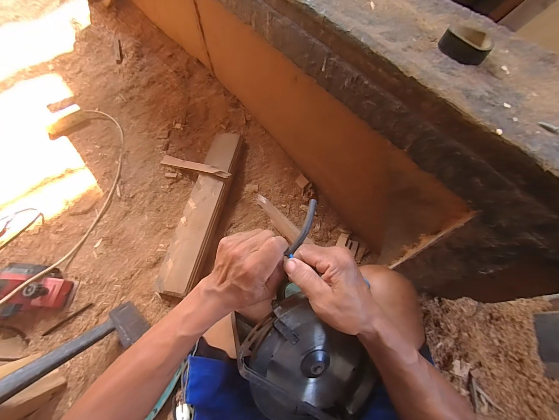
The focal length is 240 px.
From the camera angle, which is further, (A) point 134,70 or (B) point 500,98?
(A) point 134,70

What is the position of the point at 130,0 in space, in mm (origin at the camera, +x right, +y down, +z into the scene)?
(-839, -1174, 1336)

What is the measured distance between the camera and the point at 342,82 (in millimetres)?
325

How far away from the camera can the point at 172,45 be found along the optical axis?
124.2 centimetres

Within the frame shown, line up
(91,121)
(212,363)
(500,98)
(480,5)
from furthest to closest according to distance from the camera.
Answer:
1. (91,121)
2. (480,5)
3. (212,363)
4. (500,98)

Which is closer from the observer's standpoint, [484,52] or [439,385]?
[484,52]

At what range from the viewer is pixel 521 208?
9.43 inches

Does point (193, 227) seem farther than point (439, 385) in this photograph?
Yes

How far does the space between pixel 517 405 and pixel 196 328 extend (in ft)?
2.691

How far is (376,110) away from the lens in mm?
307

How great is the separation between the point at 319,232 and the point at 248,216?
26.0 centimetres

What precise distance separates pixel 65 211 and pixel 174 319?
2.716 ft

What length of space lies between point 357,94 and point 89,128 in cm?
121.6

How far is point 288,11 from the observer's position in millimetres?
338

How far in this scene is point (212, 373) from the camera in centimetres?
38.9

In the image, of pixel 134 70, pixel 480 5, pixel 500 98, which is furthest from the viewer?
pixel 134 70

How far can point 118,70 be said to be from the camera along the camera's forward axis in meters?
1.240

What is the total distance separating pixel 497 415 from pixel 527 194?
701 millimetres

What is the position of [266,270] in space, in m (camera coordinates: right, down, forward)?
(-0.016, 0.073, 0.285)

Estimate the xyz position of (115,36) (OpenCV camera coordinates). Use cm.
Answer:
(-93.6, -99.2, 135.8)

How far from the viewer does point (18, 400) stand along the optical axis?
53.4 centimetres

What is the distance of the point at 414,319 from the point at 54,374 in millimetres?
859

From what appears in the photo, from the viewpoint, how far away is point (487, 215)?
0.269m
